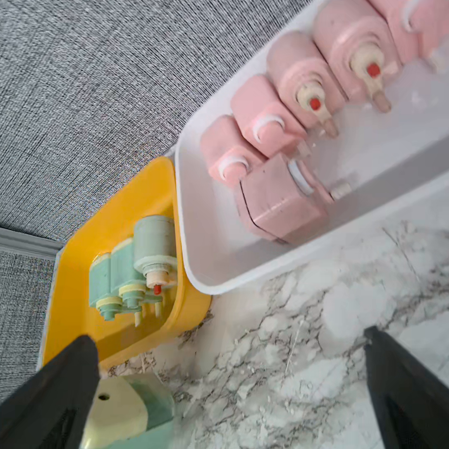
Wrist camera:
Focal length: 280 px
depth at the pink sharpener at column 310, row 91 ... 275 mm
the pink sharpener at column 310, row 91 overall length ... 118 mm
